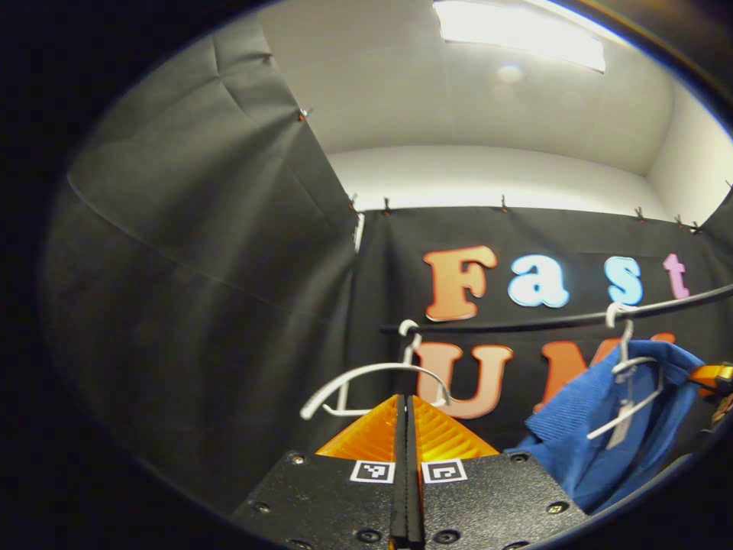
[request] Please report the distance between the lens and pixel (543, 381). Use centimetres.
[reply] 55.0
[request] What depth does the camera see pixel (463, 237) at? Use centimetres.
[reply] 99.6
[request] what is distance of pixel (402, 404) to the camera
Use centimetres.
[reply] 12.0
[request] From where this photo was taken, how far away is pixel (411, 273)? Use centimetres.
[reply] 98.7
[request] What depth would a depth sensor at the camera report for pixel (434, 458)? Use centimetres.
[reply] 6.8
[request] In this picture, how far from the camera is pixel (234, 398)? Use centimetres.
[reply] 42.0
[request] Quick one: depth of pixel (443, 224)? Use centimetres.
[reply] 108.0
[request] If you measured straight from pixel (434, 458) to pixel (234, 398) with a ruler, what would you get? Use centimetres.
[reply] 53.0
